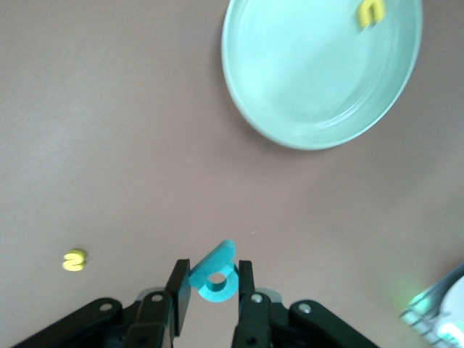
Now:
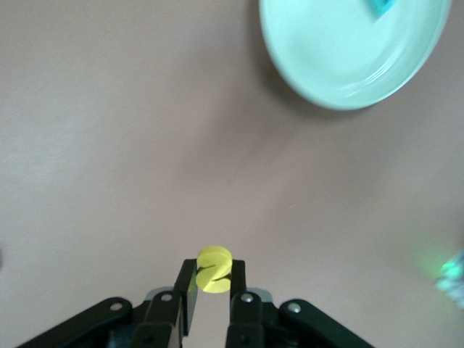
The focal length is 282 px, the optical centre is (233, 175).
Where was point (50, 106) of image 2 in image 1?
[25, 126]
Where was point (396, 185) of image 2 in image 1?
[362, 220]
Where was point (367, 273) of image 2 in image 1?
[330, 300]
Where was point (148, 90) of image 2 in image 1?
[117, 117]
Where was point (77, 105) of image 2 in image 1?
[50, 127]
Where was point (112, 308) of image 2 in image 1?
on the gripper
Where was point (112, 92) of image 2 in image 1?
[82, 117]
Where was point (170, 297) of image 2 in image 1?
on the gripper
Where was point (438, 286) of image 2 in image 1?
[405, 318]
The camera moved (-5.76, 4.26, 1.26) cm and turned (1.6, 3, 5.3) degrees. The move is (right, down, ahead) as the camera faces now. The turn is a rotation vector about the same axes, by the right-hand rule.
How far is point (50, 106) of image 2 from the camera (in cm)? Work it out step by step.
Match in image 1: (25, 126)
Lens distortion: small
Without the rotation = (25, 126) rotated by (-1.6, -3, -5.3) degrees = (-1, 153)
Parallax in x = -1 - 50 = -51 px
Pixels from centre = -1 - 233 = -234 px
Depth = (focal length · move right - pixels from centre · move ahead) / parallax = (282 · (-5.76) - (-234) · 1.26) / (-51) = (-1624.32 - (-294.84)) / (-51) = -1329.48 / (-51) = 26.1 cm
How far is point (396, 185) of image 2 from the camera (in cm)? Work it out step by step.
Match in image 1: (362, 220)
Lens distortion: small
Without the rotation = (362, 220) rotated by (-1.6, -3, -5.3) degrees = (349, 216)
Parallax in x = 349 - 396 = -47 px
Pixels from centre = 349 - 233 = 116 px
Depth = (focal length · move right - pixels from centre · move ahead) / parallax = (282 · (-5.76) - 116 · 1.26) / (-47) = (-1624.32 - 146.16) / (-47) = -1770.48 / (-47) = 37.7 cm
